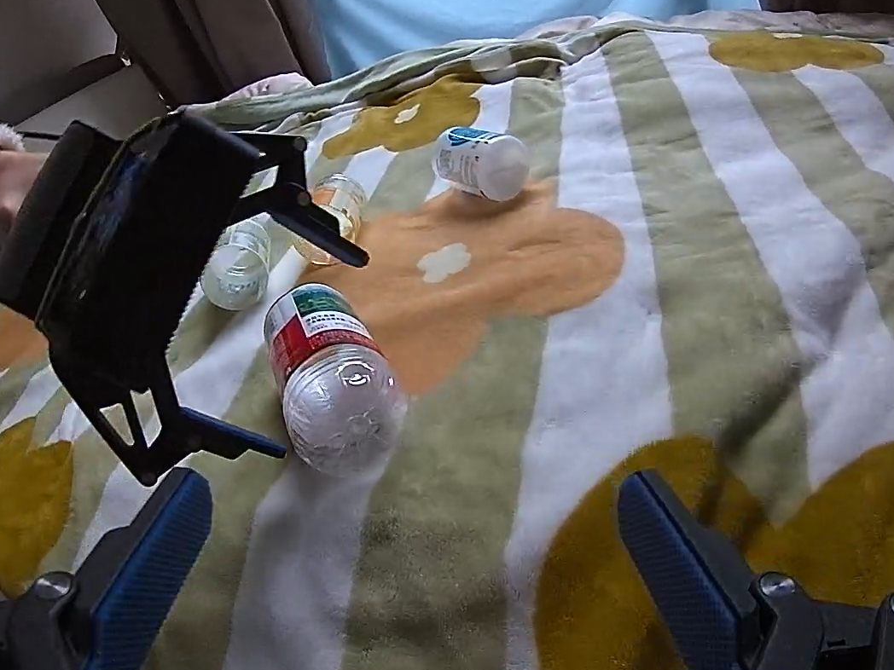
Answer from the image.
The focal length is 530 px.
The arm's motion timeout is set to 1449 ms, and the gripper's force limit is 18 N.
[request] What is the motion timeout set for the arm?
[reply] 1449 ms
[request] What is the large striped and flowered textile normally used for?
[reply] Keeping warm in bed
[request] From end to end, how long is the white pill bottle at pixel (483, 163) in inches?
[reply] 3.4
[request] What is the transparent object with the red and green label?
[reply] It is a clear plastic bottle or jar lying on its side.
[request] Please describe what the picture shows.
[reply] Several bottles and containers lie on a green and white striped blanket with large flowers, with a black gripper reaching in from the left and two blue-padded gripper fingers at the bottom.
